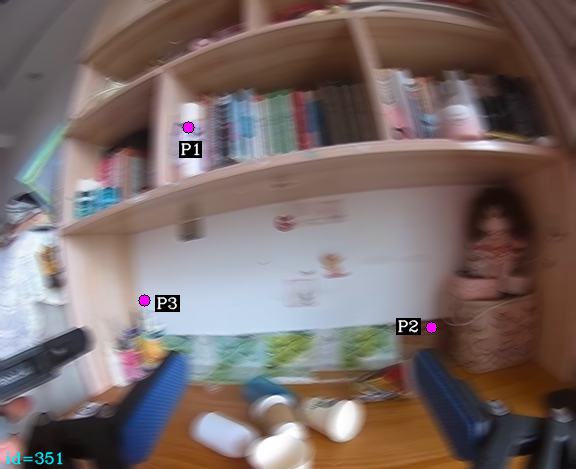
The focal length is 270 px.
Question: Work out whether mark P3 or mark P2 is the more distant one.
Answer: Mark P3.

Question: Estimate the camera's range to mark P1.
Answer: 45.3 cm.

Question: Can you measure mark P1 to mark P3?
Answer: 60.0 cm.

